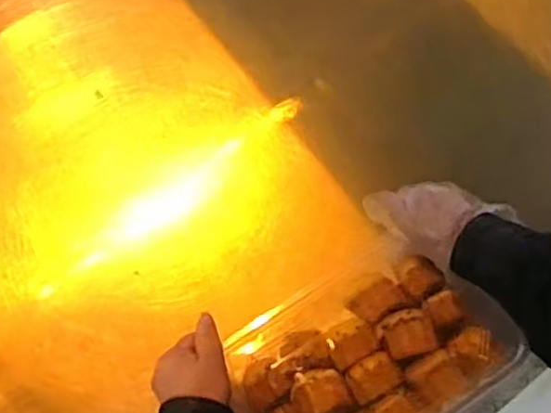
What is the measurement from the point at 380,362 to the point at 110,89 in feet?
1.406

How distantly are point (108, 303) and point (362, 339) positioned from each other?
26.5 centimetres

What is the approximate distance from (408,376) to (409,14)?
41.4 centimetres

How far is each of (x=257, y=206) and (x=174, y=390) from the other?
23.2 centimetres

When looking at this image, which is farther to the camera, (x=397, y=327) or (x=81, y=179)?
(x=81, y=179)

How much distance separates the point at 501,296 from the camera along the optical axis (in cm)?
51.1

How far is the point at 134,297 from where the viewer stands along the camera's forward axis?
674 mm

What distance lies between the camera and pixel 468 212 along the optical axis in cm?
53.7

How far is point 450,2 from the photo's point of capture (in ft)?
2.456

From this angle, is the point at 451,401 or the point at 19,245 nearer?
the point at 451,401

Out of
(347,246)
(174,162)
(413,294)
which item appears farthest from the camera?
(174,162)

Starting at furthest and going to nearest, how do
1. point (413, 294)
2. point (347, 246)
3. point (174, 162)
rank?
point (174, 162) > point (347, 246) > point (413, 294)

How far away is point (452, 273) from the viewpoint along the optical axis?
1.772ft

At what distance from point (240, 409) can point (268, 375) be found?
3.8 cm

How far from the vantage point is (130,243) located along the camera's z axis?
700mm

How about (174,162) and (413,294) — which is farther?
(174,162)

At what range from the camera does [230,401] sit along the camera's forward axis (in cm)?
54.2

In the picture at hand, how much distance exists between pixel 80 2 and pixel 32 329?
37.2cm

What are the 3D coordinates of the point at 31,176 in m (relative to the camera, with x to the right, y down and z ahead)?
(-0.249, -0.029, 0.735)

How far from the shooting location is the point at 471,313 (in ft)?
1.801

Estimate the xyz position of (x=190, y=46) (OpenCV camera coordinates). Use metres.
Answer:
(-0.092, -0.175, 0.779)

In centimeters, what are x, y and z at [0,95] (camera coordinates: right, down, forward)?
(-29.2, -11.8, 77.3)

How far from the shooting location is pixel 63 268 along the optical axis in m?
0.695
